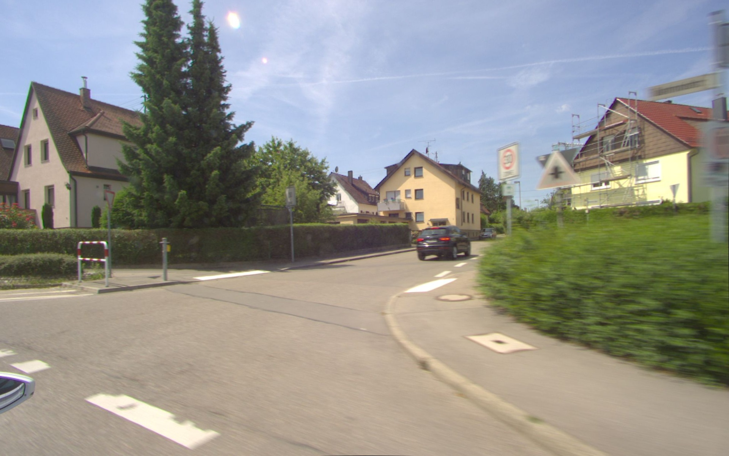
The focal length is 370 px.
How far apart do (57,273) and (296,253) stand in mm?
8968

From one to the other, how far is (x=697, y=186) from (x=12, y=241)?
39157 millimetres

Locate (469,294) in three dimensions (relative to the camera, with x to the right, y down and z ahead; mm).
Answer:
(2168, 1198, 7764)

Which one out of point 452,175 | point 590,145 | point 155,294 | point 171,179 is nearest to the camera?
point 155,294

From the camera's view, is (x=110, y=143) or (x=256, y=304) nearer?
(x=256, y=304)

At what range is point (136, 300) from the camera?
862 centimetres

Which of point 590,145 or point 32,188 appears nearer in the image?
point 32,188

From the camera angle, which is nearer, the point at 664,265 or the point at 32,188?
the point at 664,265

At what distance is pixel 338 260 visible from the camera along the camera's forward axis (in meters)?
18.7

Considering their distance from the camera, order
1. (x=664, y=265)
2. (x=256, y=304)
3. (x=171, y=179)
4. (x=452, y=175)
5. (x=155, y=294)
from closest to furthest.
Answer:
1. (x=664, y=265)
2. (x=256, y=304)
3. (x=155, y=294)
4. (x=171, y=179)
5. (x=452, y=175)

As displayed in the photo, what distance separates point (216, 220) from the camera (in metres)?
16.6

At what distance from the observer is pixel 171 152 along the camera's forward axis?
15449 millimetres

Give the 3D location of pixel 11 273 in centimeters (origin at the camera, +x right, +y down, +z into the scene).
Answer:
(-1156, 119, 1218)

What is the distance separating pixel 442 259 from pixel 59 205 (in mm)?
23298

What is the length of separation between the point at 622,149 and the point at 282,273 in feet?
90.8

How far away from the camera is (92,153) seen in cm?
2332

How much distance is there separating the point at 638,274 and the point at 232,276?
1209cm

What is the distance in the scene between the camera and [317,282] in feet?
36.2

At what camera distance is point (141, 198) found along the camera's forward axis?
1627 cm

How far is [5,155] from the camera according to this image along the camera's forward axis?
33.6 meters

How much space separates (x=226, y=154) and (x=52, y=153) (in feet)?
50.5

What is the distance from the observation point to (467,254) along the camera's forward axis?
765 inches

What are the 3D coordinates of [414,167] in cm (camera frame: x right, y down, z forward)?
(617, -806, 4597)
